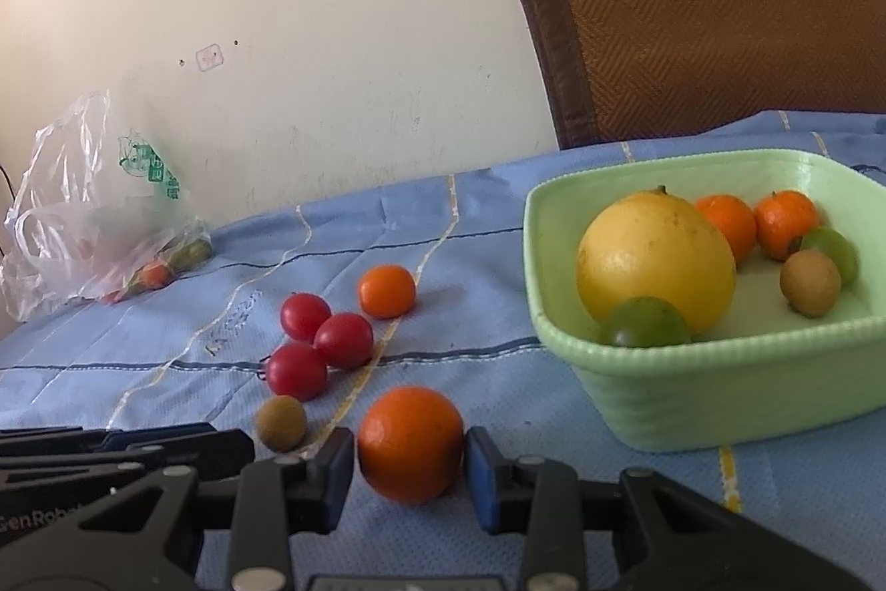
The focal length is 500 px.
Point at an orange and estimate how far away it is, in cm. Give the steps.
Location: (411, 443)
Edges: (410, 386), (410, 505)
Size in pixels = 505 - 386 = 119 px
Physical size: about 3.5 cm
Depth = focal length * physical size / size in pixels = 500 * 3.5 / 119 = 14.7 cm
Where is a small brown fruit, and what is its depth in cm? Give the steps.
Location: (281, 423)
Edges: (254, 424), (307, 424)
Size in pixels = 307 - 254 = 53 px
Physical size: about 2.3 cm
Depth = focal length * physical size / size in pixels = 500 * 2.3 / 53 = 21.7 cm
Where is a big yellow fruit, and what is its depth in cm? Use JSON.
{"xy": [657, 261], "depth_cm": 15.2}
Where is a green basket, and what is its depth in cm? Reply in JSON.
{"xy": [750, 388], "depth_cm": 11.2}
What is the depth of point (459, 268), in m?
0.307
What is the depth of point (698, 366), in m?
0.104
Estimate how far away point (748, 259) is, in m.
0.213
